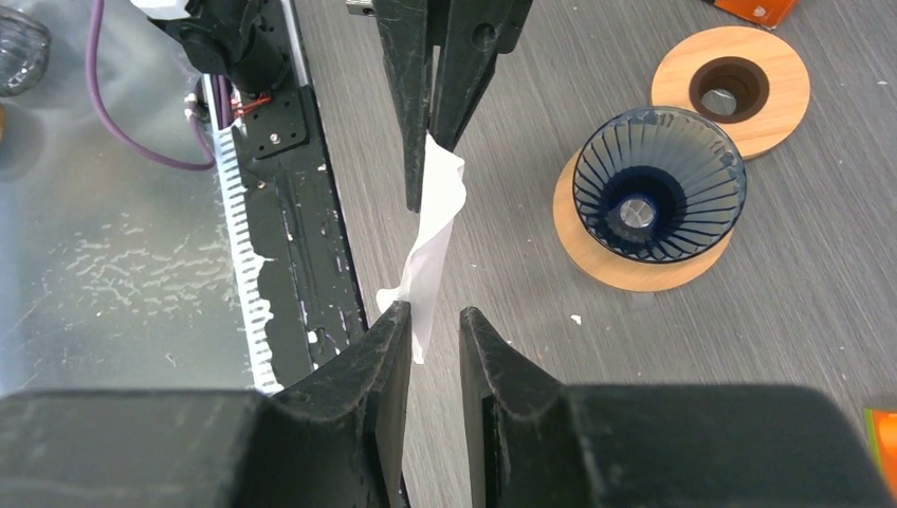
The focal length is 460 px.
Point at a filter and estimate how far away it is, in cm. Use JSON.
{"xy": [658, 175], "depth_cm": 31.7}
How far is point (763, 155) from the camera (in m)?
0.392
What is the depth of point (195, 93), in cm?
54.0
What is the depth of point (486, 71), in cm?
16.7
